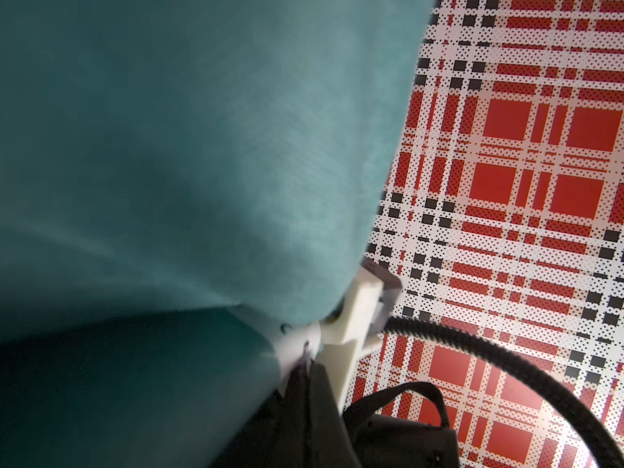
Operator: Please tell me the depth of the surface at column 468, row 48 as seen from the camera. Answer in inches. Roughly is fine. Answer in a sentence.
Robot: In this image, the depth of the surface at column 468, row 48 is roughly 21 in.
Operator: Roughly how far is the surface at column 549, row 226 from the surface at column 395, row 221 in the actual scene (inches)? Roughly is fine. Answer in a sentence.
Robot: The straight-line distance between the surface at column 549, row 226 and the surface at column 395, row 221 is 11 in.
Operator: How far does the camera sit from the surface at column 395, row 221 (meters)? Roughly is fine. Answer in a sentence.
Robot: From where the picture was taken, the surface at column 395, row 221 is about 0.58 m away.
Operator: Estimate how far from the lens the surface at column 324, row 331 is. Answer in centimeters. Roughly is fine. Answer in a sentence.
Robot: Measured from the camera, the surface at column 324, row 331 is 11 cm away.
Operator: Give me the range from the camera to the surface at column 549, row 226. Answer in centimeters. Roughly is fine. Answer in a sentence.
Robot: The distance between the lens and the surface at column 549, row 226 is 51 cm.
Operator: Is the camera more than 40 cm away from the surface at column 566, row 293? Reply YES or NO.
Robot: YES.
